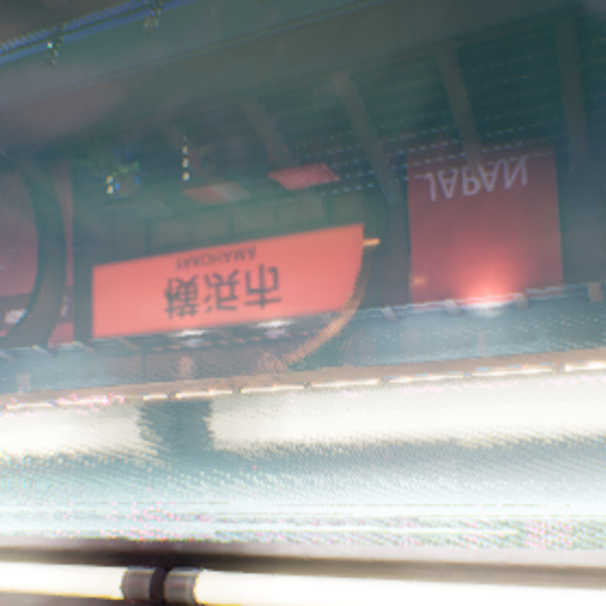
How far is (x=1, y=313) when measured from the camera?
1819 centimetres

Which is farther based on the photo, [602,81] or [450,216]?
[450,216]

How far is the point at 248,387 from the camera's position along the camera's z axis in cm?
2158

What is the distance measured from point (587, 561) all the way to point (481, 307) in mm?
17633

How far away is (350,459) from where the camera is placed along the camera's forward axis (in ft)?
116

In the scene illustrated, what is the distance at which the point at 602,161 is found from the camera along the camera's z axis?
1282cm

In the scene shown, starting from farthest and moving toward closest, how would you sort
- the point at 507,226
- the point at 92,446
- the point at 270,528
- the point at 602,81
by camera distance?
the point at 92,446, the point at 270,528, the point at 507,226, the point at 602,81

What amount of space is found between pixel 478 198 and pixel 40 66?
9491 millimetres

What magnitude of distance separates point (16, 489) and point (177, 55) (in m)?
38.5

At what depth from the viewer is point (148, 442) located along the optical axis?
41.2 metres

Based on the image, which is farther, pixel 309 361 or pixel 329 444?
pixel 329 444

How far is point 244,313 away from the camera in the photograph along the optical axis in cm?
1682

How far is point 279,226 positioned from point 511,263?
4.99 metres

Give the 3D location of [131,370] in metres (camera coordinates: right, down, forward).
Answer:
(-5.52, 2.31, 22.66)

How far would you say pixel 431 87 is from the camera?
1230 cm

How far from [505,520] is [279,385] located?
51.7ft

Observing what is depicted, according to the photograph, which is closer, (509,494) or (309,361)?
(309,361)

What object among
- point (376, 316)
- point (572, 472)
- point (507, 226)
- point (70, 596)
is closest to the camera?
point (70, 596)

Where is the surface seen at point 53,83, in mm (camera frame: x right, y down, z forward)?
(-5025, -4331, 14903)

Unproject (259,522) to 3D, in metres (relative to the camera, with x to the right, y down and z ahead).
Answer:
(-2.25, 11.75, 35.80)

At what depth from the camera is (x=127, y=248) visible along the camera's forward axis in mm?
17094

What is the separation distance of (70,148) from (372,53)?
6.68 m

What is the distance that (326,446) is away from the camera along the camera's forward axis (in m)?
37.4
